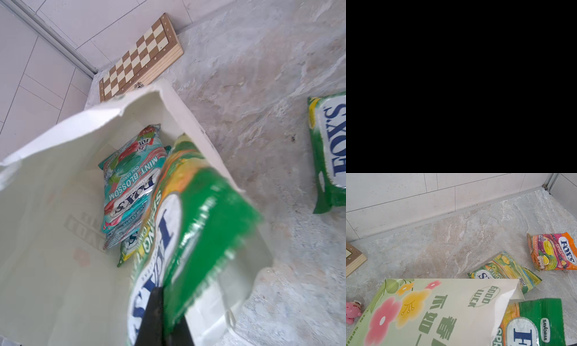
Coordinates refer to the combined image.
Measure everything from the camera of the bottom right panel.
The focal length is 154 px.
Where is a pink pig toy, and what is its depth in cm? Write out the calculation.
Pixel: (347, 310)
Edges: (346, 301), (346, 322)
Size in pixels = 322 - 301 = 21 px
True size ≈ 4.4 cm
Distance from the camera = focal length · true size / size in pixels = 154 · 4.4 / 21 = 32.3 cm
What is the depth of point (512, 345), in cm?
17.2
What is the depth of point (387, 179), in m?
0.403
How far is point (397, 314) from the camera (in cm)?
18.7
